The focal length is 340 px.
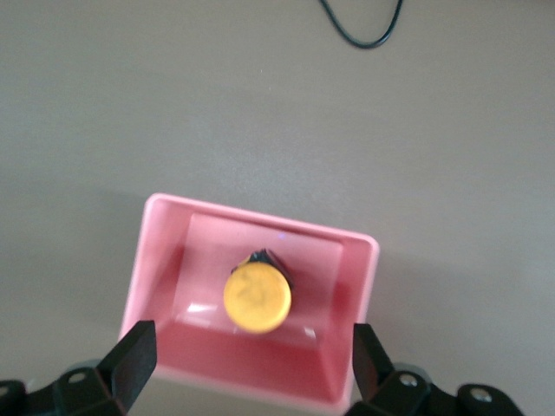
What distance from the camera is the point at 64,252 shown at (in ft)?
0.904

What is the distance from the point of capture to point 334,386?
0.710ft

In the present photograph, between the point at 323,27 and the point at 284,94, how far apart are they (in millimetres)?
63

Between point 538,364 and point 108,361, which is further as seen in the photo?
point 538,364

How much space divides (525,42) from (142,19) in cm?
31.2

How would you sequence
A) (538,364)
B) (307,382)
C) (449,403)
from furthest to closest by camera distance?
(538,364) → (307,382) → (449,403)

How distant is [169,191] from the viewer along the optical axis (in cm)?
27.4

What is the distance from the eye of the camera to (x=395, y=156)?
26.8cm

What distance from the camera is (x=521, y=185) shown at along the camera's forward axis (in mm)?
265

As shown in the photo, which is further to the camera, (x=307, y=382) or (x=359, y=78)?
(x=359, y=78)

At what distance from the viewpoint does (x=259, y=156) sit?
271mm

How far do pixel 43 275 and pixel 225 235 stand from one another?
15.6 cm

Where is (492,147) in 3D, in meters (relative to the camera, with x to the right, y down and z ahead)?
(0.170, -0.049, 0.266)

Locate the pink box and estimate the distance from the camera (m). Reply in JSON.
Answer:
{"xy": [155, 260], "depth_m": 0.220}

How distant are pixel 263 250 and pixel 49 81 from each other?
0.228 meters

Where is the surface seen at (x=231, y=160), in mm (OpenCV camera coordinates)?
(-39, -39, 272)

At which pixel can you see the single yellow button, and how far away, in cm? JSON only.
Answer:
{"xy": [257, 299], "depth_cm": 18.7}

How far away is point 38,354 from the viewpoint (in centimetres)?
27.5

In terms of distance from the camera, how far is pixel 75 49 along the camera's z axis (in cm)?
27.8
